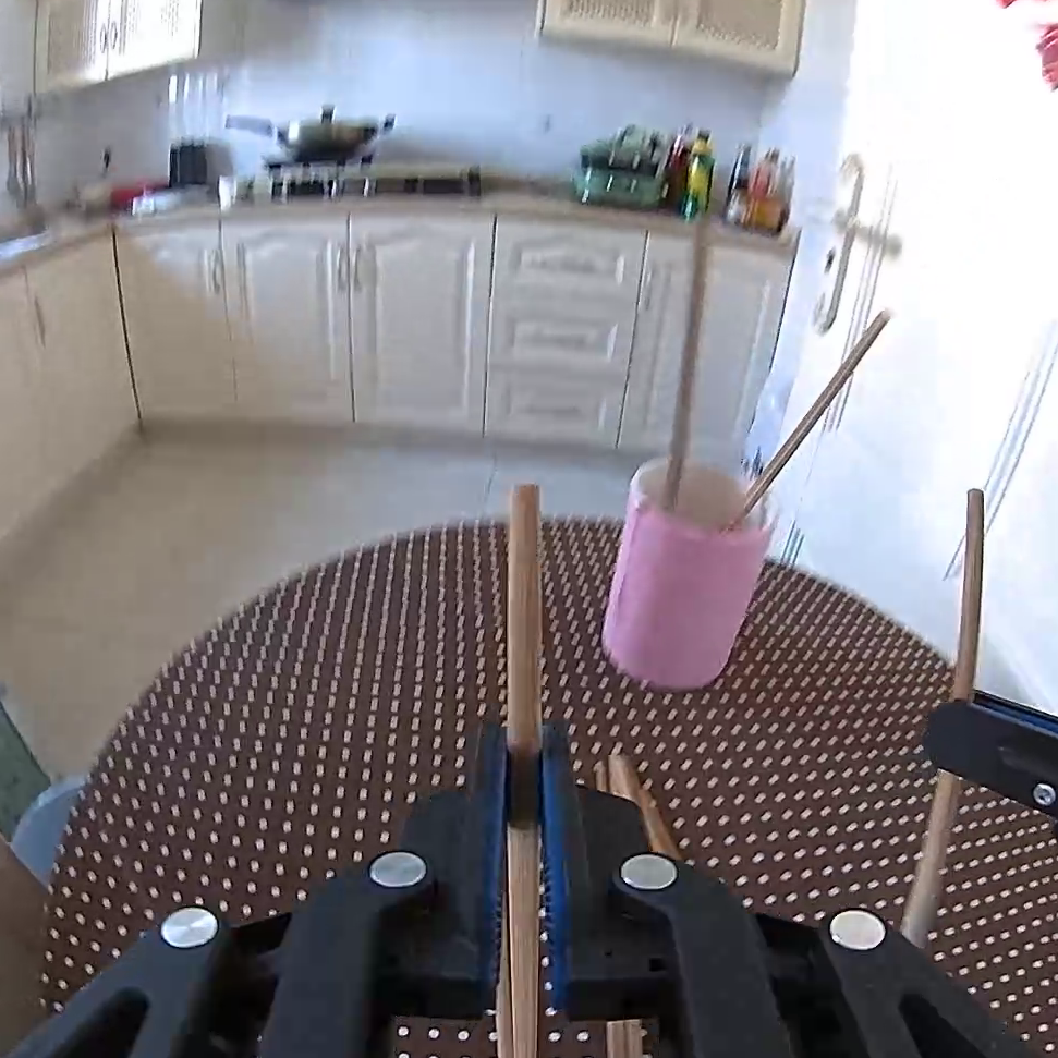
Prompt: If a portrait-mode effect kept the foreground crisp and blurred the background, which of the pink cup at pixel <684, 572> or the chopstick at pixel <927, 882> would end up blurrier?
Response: the pink cup

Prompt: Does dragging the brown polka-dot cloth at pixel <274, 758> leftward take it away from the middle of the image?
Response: yes

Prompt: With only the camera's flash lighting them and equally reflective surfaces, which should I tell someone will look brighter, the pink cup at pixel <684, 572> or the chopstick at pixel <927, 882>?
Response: the chopstick

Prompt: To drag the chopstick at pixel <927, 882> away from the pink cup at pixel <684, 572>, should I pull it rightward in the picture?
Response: yes

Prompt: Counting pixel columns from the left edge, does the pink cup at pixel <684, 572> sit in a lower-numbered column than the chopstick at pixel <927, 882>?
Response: yes

